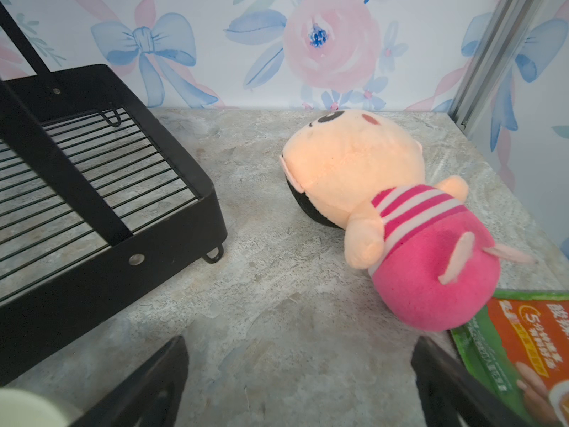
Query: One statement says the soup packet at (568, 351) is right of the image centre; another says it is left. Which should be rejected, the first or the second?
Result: the second
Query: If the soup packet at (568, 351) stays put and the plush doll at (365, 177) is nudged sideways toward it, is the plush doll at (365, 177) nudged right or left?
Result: right
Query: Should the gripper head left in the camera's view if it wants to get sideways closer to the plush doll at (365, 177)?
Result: no
